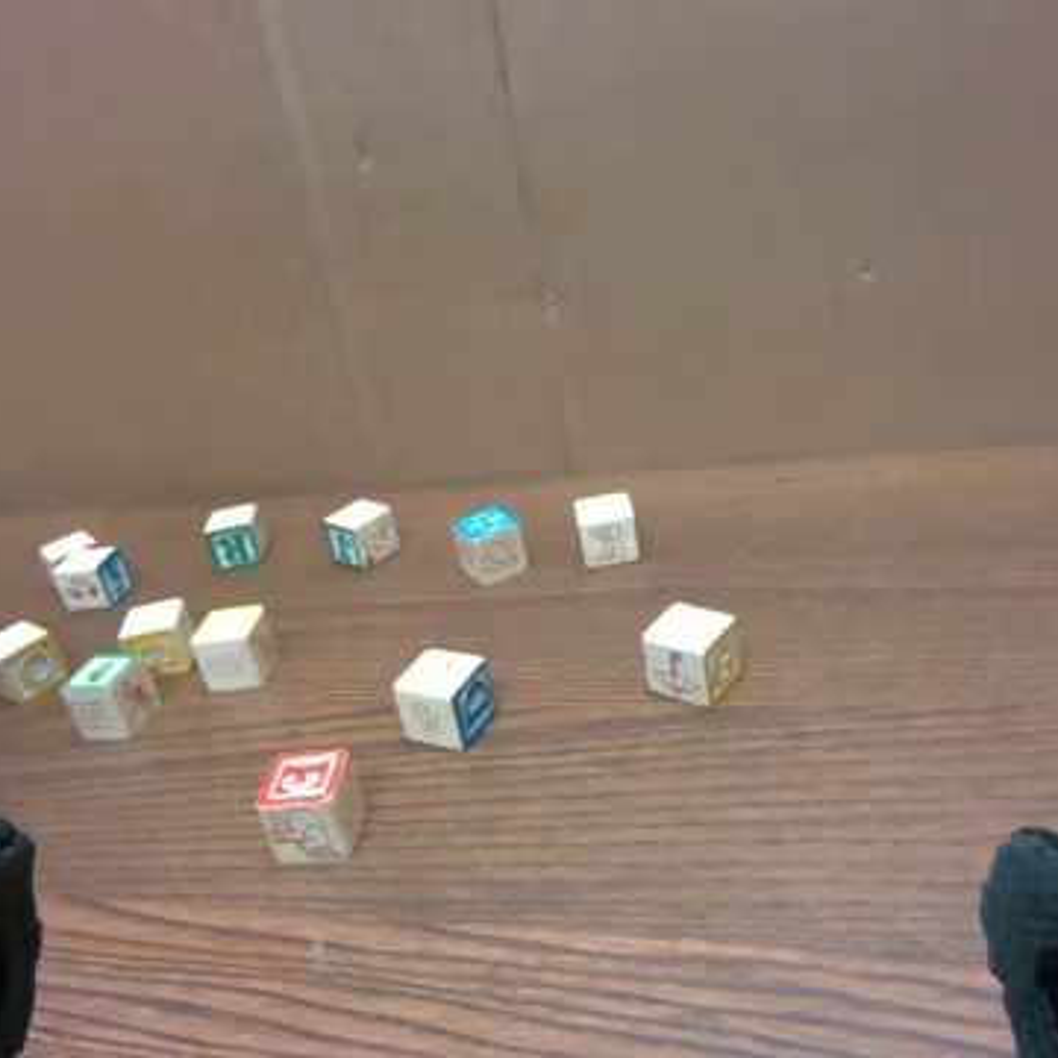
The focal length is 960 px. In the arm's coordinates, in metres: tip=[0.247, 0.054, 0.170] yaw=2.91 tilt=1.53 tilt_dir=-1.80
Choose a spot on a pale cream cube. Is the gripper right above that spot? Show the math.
Pale cream cube: pixel (603, 512)
Spot straight below the gripper: below the picture
Error right in the picture ≈ 0.011 m
Error up in the picture ≈ 0.397 m
Picture right, in the arm's axes = (cos(yaw), sin(yaw)) = (cos(2.91), sin(2.91)) = (-0.973, 0.230)
Picture up, in the arm's axes = (-sin(yaw), cos(yaw)) = (-0.230, -0.973)
Move = error right × picture right + error up × picture up = 0.011 × (-0.973, 0.230) + 0.397 × (-0.230, -0.973) = (-0.102, -0.384) m
Target = tip + move = (0.247, 0.054) + (-0.102, -0.384) = (0.145, -0.330) m
Length of the move = √((-0.102)² + (-0.384)²) = 0.397 m
Lined up (within 0.02 m)? 0.397 ≥ 0.02, so no
